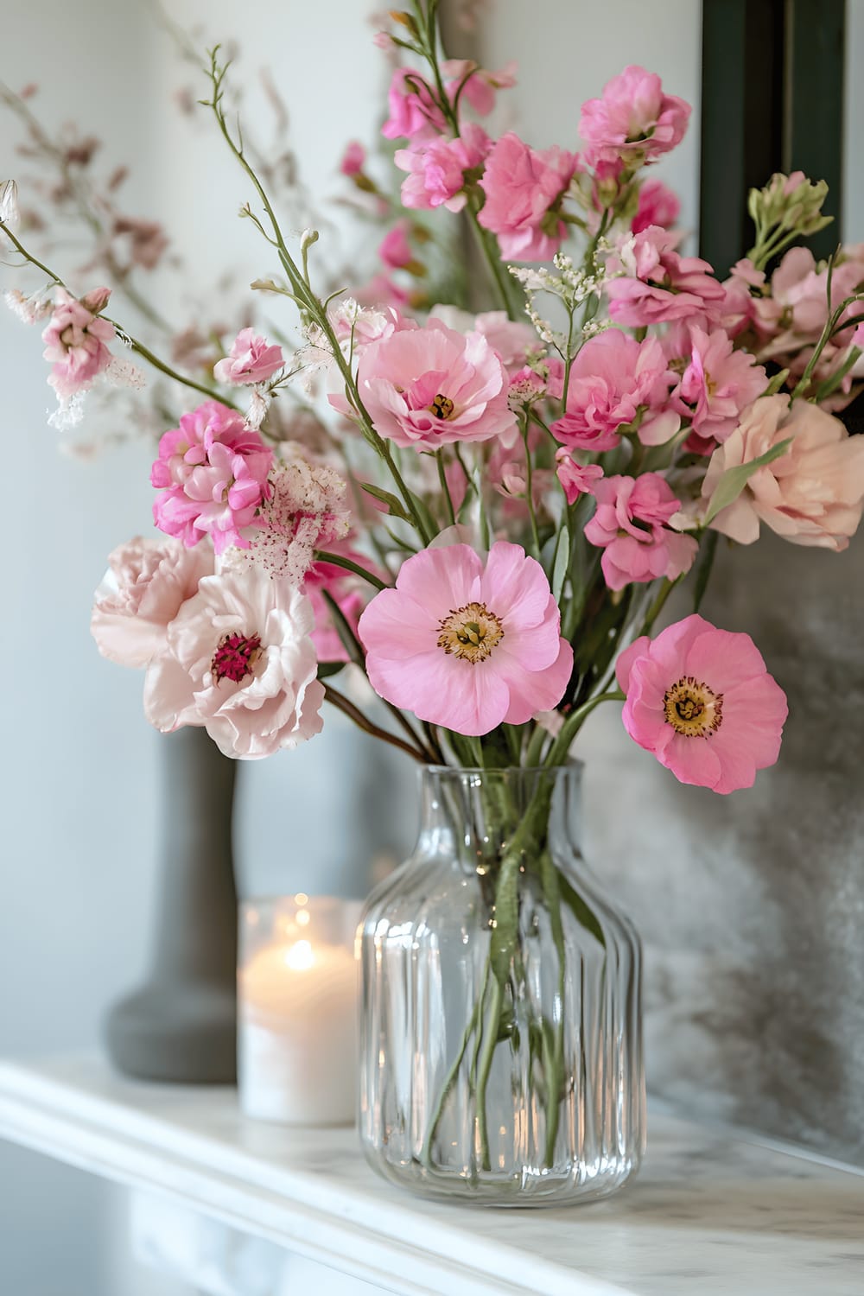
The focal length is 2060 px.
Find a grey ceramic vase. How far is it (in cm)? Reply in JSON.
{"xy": [187, 930], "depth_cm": 98.6}
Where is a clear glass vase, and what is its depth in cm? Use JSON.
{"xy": [498, 1002], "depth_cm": 76.2}
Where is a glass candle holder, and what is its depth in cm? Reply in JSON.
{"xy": [297, 1010], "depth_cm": 89.6}
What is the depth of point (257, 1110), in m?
0.899
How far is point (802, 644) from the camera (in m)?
0.865
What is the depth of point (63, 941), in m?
1.151
